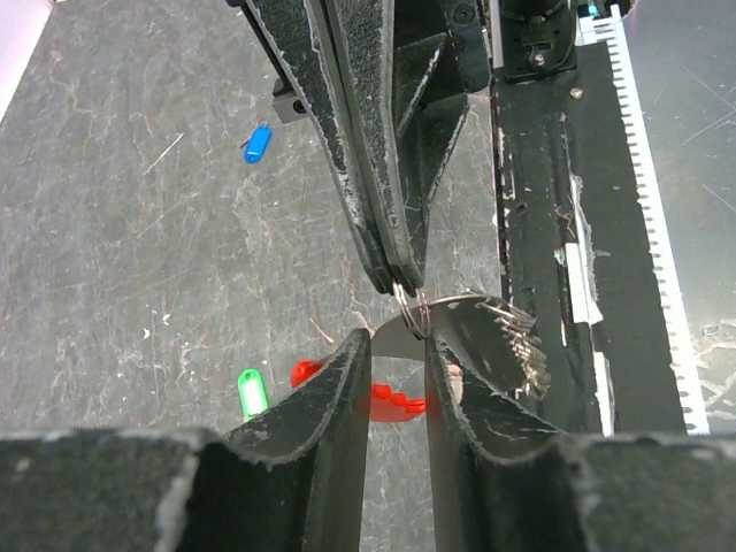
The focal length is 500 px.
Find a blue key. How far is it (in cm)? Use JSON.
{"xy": [257, 144], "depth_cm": 55.2}
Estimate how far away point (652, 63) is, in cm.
46.1
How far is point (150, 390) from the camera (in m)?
0.47
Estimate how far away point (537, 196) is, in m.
0.44
